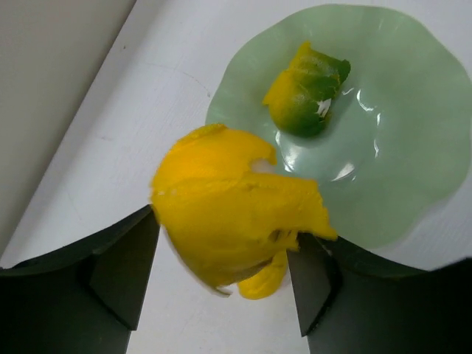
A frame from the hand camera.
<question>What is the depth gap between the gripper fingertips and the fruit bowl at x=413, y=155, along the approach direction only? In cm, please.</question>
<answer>9.9 cm.</answer>
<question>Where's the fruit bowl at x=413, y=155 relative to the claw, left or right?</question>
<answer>Right.</answer>
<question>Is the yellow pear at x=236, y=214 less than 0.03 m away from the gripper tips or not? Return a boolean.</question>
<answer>False</answer>
